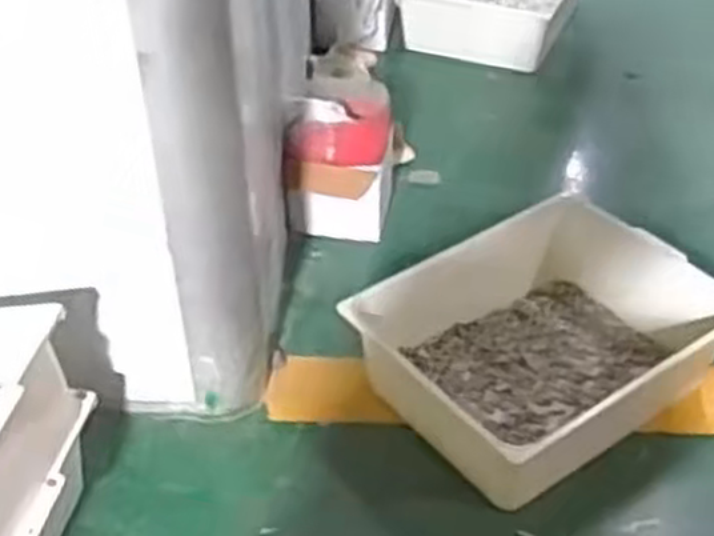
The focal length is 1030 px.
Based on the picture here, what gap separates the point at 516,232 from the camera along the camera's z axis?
1254 mm

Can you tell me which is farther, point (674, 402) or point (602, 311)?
point (602, 311)

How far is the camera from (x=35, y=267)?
1.07 m

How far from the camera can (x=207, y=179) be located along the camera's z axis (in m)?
0.96

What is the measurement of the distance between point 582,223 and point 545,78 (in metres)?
0.55

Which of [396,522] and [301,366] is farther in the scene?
[301,366]

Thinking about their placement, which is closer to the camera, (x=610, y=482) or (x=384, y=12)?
(x=610, y=482)

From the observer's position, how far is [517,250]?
1.26m

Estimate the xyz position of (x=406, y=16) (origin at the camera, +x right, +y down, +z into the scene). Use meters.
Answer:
(0.085, -0.425, 1.772)

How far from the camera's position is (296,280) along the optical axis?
4.365ft

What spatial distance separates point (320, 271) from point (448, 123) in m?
0.42

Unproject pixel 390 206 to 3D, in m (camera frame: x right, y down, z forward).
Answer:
(0.047, -0.085, 1.420)

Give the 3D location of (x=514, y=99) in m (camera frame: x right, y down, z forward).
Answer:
(0.256, -0.273, 1.689)

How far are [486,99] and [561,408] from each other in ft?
2.27

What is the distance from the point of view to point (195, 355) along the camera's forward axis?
42.20 inches

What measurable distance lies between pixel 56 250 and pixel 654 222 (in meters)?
0.83

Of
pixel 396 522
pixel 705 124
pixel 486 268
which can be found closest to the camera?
pixel 396 522

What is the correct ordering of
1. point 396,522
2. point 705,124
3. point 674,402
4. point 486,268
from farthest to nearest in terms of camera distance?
point 705,124 → point 486,268 → point 674,402 → point 396,522

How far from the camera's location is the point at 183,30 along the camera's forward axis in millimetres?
872

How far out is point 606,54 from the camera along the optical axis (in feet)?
6.02

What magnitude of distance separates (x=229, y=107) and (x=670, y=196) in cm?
80.0

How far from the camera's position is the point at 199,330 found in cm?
105.7

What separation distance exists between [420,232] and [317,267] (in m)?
0.15
